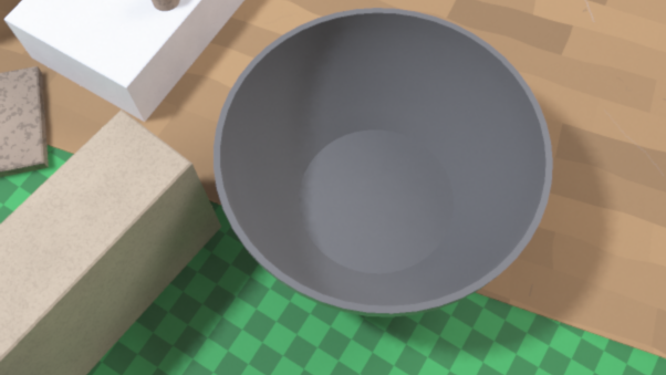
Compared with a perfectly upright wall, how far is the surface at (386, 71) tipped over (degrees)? 30
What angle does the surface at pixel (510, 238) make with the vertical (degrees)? 17
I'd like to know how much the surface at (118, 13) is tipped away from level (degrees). 0
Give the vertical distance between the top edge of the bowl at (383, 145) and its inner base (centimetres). 5.8
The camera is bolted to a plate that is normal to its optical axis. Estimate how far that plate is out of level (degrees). 23
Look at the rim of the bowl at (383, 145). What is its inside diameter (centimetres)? 13.4
